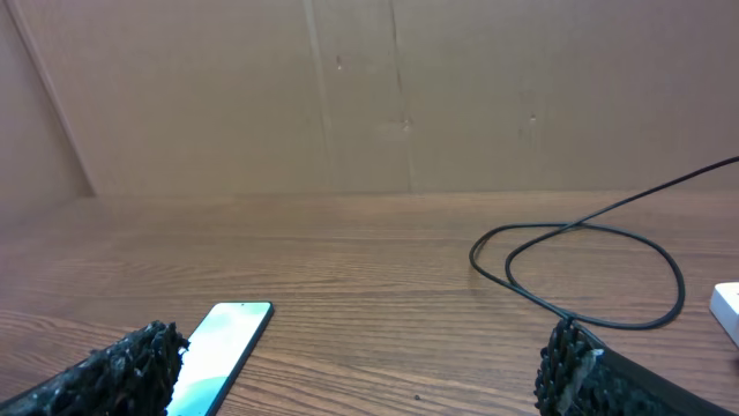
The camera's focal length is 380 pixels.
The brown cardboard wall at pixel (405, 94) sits 0.60m from the camera.
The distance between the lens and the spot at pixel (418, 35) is 0.56m.
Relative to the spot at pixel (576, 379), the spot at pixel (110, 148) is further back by 0.78m.
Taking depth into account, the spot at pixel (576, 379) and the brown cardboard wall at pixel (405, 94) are 0.56m apart.
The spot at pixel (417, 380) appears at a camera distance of 0.31m.
